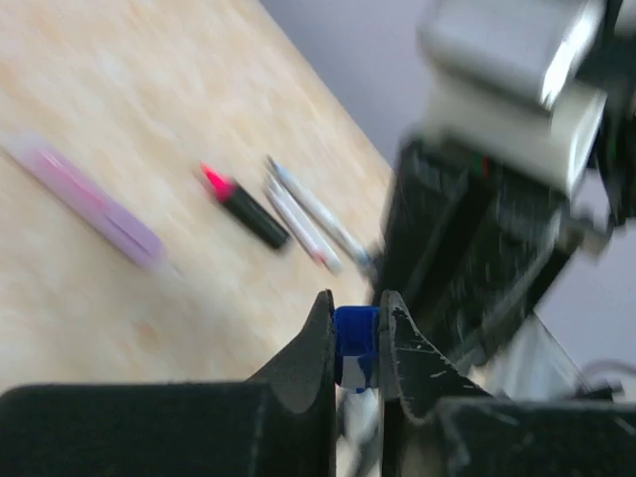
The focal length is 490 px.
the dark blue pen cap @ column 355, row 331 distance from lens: 12.2 cm
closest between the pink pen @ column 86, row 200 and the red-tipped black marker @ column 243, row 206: the pink pen
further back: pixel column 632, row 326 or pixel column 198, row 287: pixel column 632, row 326
